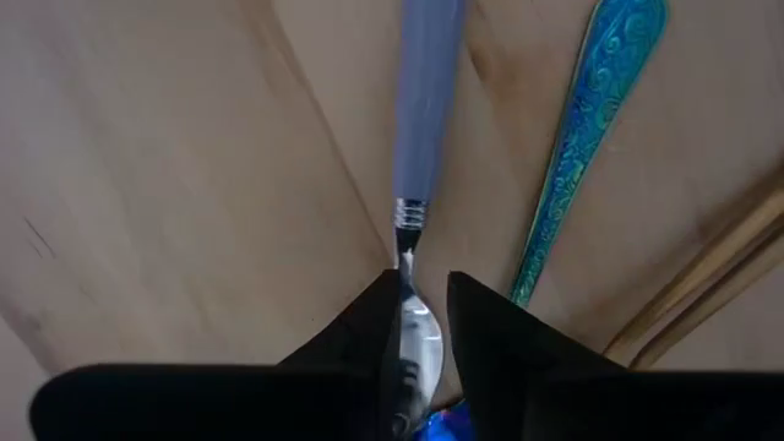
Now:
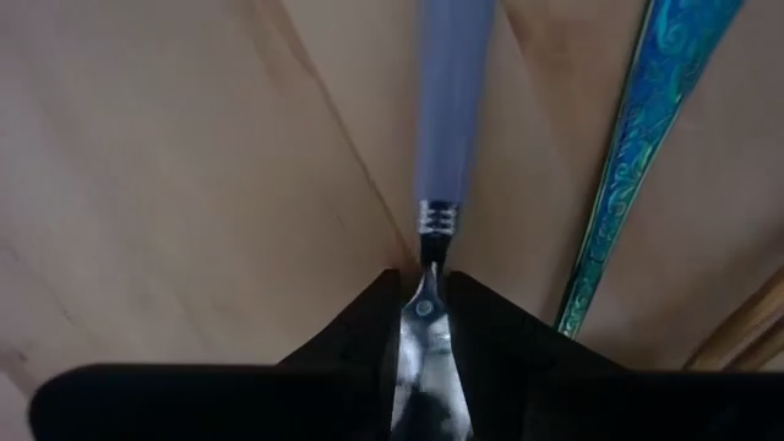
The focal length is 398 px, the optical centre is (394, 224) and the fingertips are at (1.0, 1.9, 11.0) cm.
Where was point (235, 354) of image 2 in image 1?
[235, 339]
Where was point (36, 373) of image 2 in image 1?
[50, 341]
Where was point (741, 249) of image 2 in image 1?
[658, 251]
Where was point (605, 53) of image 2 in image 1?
[547, 87]
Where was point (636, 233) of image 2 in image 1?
[571, 235]
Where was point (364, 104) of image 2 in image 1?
[348, 115]
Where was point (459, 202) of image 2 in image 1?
[428, 201]
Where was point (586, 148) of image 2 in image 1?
[531, 163]
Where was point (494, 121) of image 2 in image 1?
[457, 137]
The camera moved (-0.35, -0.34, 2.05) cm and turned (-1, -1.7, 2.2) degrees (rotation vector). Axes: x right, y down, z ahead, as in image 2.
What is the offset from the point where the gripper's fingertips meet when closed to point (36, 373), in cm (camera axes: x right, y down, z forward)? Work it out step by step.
Match in image 1: (50, 341)
Lens distortion: small
Without the rotation = (50, 341) rotated by (1, 1.7, -2.2) degrees = (76, 343)
Shift in x = 76 - 36 = 40 px
Pixels from centre = 76 - 394 = -318 px
Depth = (focal length × move right - pixels from centre × move ahead) / shift = (398 × (-0.35) - (-318) × 2.05) / 40 = (-139.3 - (-651.9)) / 40 = 512.6 / 40 = 12.8 cm
Right of the camera ≈ -11.7 cm
Down from the camera ≈ 4.9 cm
From the fingertips = (right, down, depth) - fingertips = (-11.7, 4.9, 12.8) - (1.0, 1.9, 11.0) = (-12.7, 3.0, 1.8) cm
Is that point where the fingertips would close? no
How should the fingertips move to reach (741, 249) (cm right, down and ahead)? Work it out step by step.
Match in image 1: (658, 251)
Lens distortion: small
Without the rotation = (658, 251) rotated by (1, 1.7, -2.2) degrees = (676, 234)
Shift in x = 676 - 741 = -65 px
Pixels from centre = 676 - 394 = 282 px
Depth = (focal length × move right - pixels from centre × move ahead) / shift = (398 × (-0.35) - 282 × 2.05) / (-65) = (-139.3 - 578.1) / (-65) = -717.4 / (-65) = 11.0 cm
Right of the camera = (x - centre x) × depth / focal length = (741 - 394) × 11.0 / 398 = 9.6 cm
Down from the camera = (y - centre y) × depth / focal length = (249 - 224) × 11.0 / 398 = 0.7 cm
From the fingertips = (right, down, depth) - fingertips = (9.6, 0.7, 11.0) - (1.0, 1.9, 11.0) = (8.6, -1.2, 0.0) cm
Is that point where the fingertips would close? no
